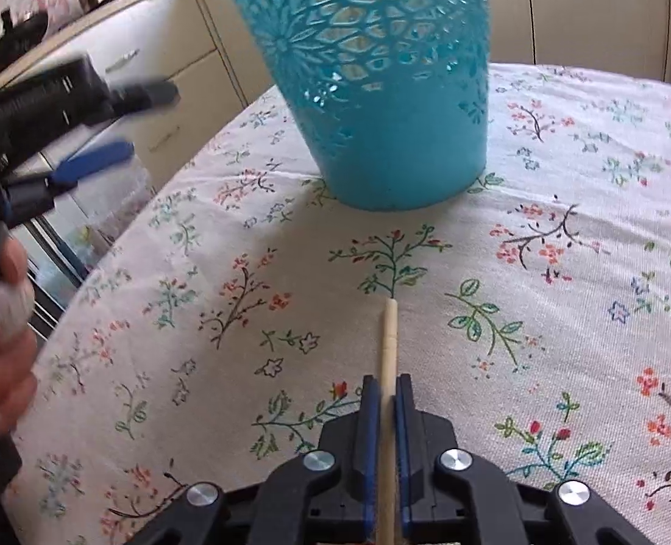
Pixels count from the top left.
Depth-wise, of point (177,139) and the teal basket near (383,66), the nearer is the teal basket near (383,66).
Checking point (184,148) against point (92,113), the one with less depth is point (92,113).
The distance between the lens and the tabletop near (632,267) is 12.5 centimetres.
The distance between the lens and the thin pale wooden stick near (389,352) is 13.7 centimetres.
